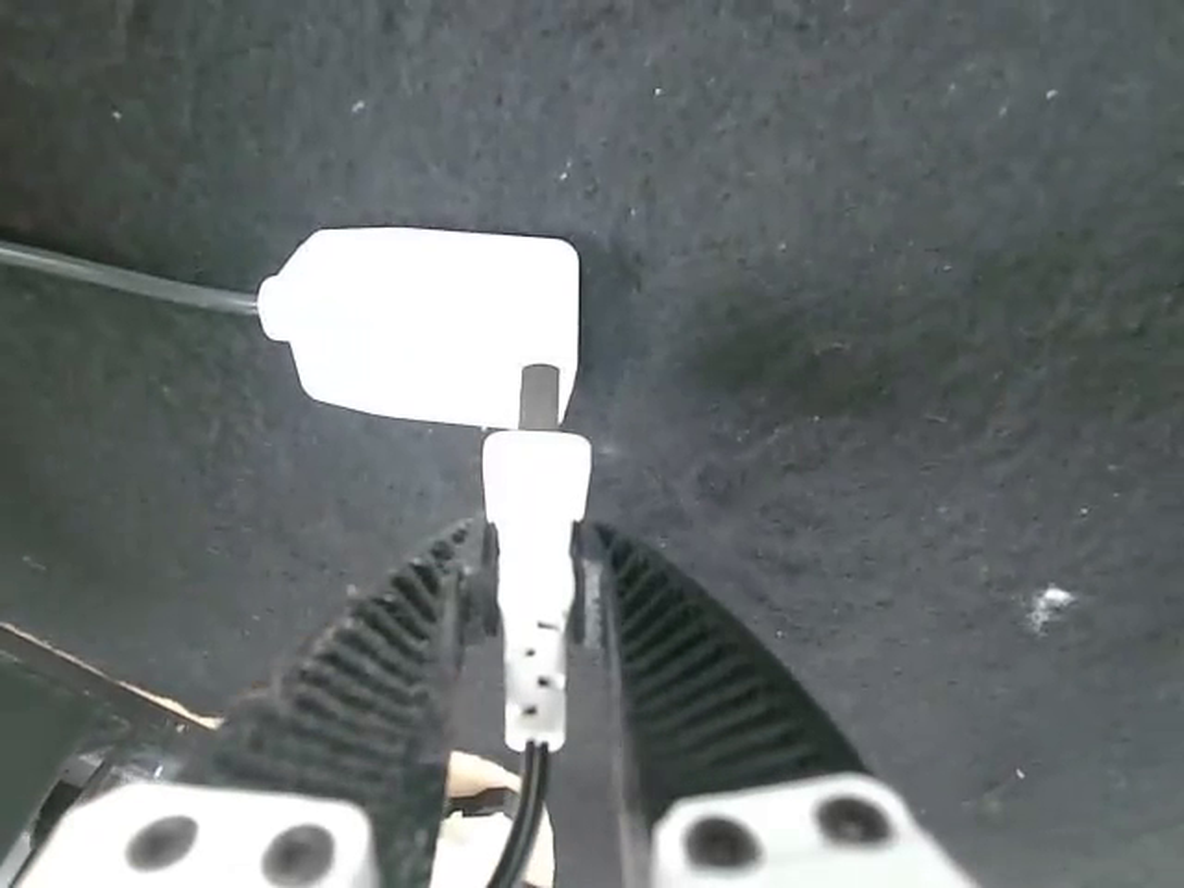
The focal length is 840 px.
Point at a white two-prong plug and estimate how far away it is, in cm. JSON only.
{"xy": [539, 502], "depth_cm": 12.5}
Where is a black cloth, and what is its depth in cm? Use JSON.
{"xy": [888, 278], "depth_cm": 14.4}
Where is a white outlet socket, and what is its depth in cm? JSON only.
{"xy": [428, 324], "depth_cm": 13.0}
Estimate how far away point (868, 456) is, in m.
0.167
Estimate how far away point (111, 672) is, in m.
0.250
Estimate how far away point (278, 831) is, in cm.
7.5
